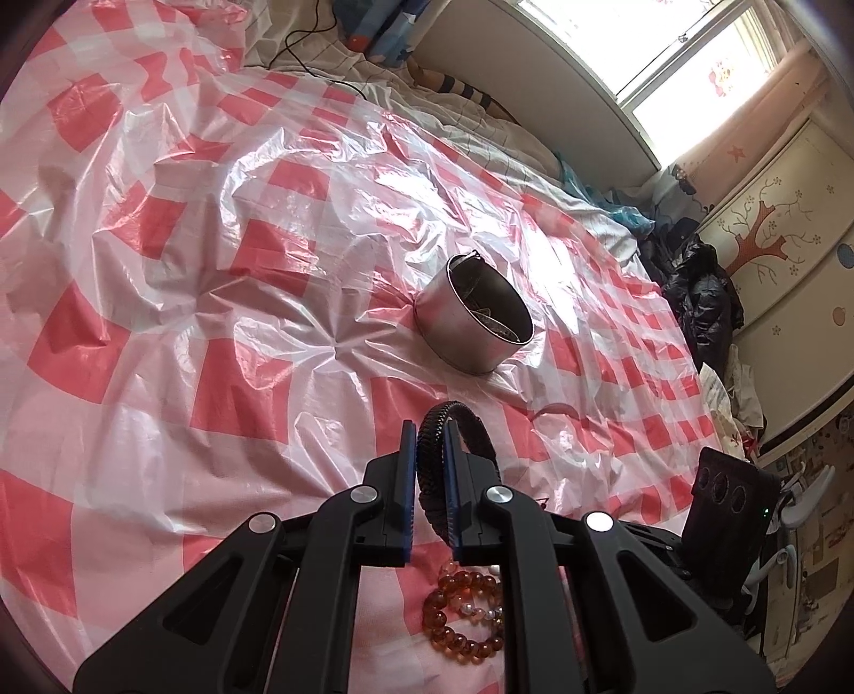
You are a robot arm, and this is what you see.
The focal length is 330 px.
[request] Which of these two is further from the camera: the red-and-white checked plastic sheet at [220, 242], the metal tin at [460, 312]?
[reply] metal tin
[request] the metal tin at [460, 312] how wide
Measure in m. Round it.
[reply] 0.09
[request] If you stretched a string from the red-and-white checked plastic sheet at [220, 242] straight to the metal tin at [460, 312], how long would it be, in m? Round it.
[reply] 0.18
